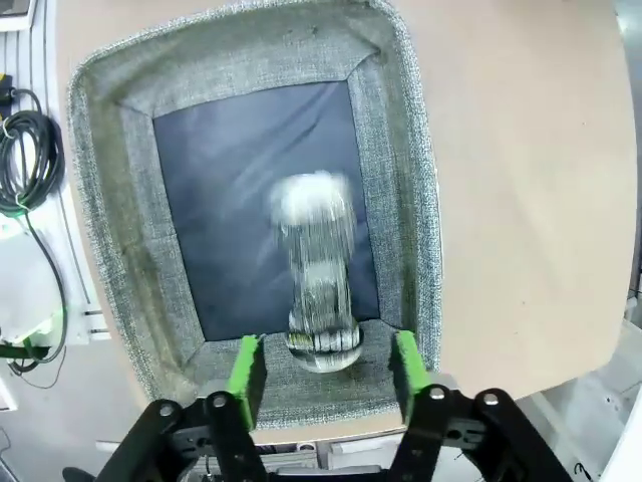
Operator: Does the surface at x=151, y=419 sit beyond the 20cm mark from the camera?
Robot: No
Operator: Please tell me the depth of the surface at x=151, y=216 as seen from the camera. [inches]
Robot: Looks like 11.0in.
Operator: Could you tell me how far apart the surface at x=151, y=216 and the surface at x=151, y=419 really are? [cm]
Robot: approx 22.1cm
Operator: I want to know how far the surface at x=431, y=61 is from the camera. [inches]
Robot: I'd estimate 10.4in.
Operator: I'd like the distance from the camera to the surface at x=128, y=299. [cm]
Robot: It's 23.8cm away.
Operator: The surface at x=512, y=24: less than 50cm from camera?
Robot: Yes
